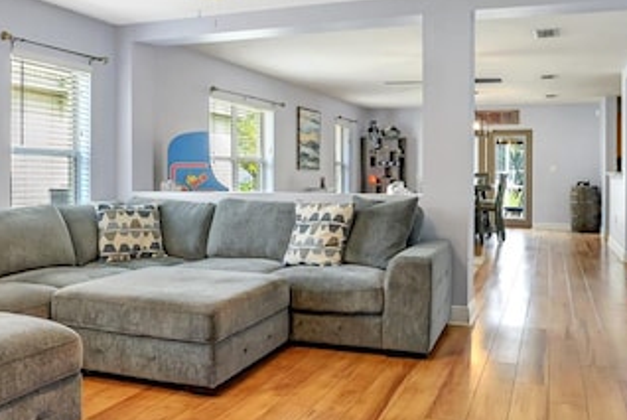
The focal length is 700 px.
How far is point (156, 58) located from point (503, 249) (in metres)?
5.38

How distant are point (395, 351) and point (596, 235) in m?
8.64

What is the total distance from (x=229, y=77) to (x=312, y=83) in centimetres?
216

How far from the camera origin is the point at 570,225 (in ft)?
40.9

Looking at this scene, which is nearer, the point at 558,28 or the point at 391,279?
the point at 391,279

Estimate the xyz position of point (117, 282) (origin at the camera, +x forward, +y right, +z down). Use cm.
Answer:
(361, -104, 39)

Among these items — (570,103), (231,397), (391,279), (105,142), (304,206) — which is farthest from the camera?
(570,103)

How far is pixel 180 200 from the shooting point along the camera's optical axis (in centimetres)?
561

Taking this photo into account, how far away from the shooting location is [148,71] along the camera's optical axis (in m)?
6.06

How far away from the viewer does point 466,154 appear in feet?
15.9

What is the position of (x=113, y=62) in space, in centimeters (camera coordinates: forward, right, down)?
(580, -170, -125)

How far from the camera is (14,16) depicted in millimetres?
4704

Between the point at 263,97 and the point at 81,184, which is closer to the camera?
the point at 81,184

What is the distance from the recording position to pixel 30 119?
4.93 m

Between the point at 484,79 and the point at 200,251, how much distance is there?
5.34 meters

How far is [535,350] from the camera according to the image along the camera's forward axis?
14.0 ft

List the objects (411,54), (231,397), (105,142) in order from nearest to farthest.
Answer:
(231,397) → (105,142) → (411,54)

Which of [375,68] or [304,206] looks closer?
[304,206]

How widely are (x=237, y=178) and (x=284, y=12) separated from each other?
11.0ft

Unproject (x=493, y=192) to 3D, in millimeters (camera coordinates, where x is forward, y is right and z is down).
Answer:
(11357, 2808, -276)

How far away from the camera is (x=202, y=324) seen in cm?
319

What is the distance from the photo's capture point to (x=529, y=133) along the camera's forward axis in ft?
42.0

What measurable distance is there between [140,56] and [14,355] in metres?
4.06
